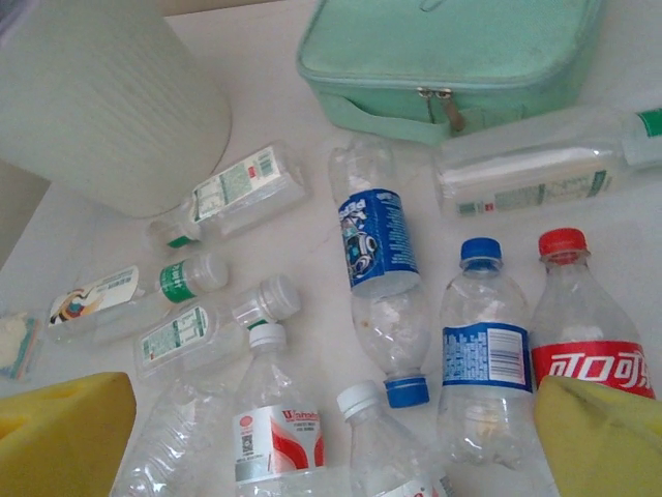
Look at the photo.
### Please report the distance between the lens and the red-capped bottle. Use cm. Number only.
24.1

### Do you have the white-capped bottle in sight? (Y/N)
Y.

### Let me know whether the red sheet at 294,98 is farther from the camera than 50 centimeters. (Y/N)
Not in the image.

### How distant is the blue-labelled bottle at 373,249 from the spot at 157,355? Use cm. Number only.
22.1

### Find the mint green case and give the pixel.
455,52

